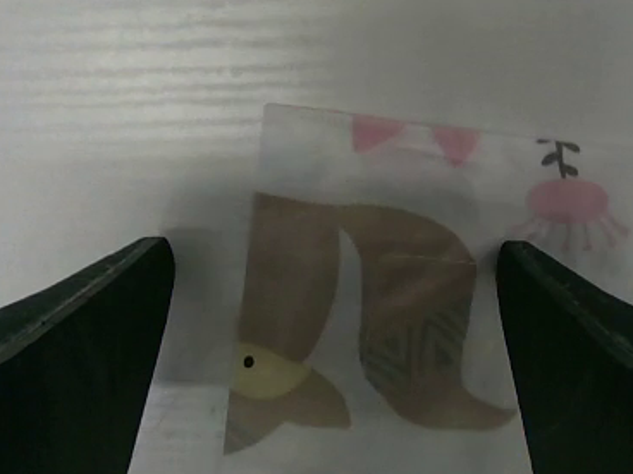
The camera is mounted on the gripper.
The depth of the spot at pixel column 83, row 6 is 5.6 inches.
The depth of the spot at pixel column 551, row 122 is 5.5 inches.
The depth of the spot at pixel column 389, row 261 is 5.9 inches.
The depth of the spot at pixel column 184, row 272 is 6.1 inches.
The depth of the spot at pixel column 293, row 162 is 5.8 inches.
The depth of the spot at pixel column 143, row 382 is 5.4 inches.
